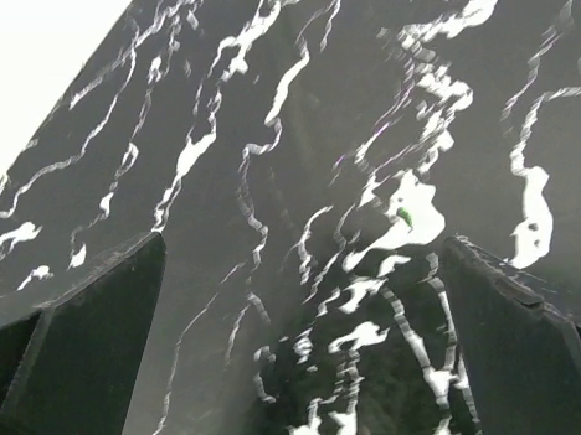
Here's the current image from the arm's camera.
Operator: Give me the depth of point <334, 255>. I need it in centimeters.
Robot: 22.4 cm
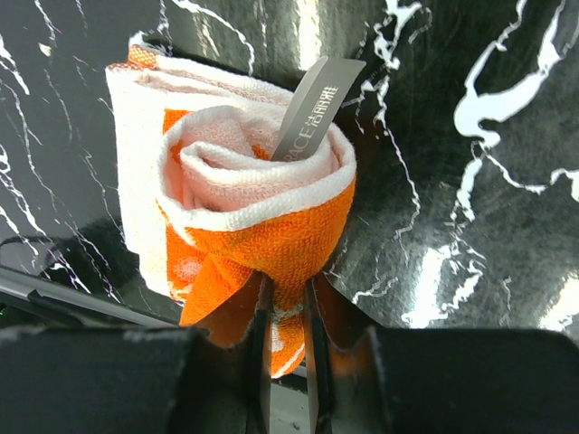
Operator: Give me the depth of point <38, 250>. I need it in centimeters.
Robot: 29.2 cm
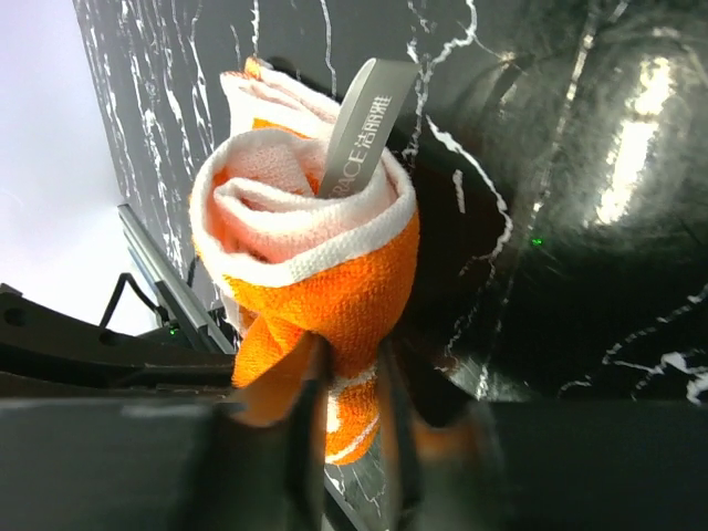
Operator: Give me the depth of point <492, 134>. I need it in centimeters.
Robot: 10.2 cm
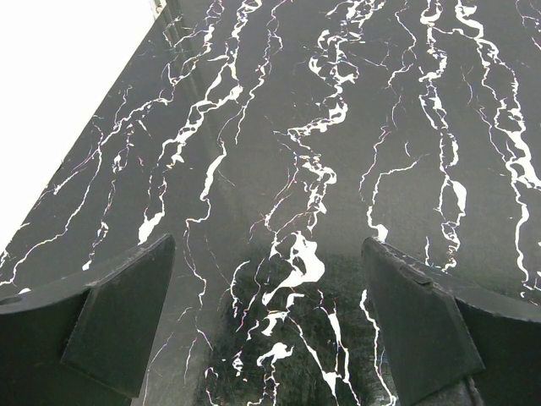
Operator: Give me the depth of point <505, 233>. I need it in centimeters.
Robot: 22.9 cm
